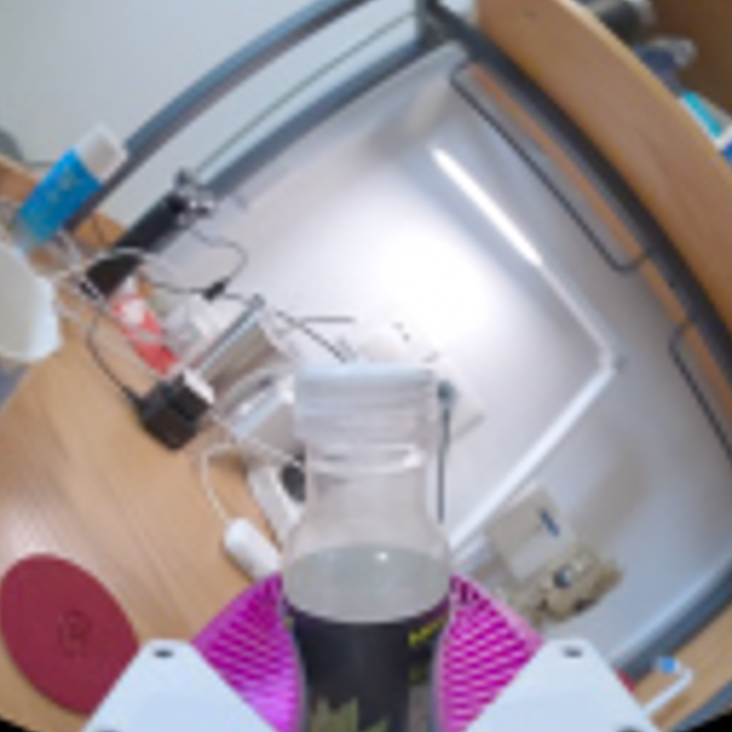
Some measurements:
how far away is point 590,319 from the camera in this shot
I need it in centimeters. Approximately 53.6 cm.
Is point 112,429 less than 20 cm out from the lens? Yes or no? No.
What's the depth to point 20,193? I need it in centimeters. Approximately 37.5 cm.
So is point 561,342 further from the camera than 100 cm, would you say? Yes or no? No.
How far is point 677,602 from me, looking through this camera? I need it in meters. Approximately 0.573 m.
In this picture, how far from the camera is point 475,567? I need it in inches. Approximately 23.1 in.
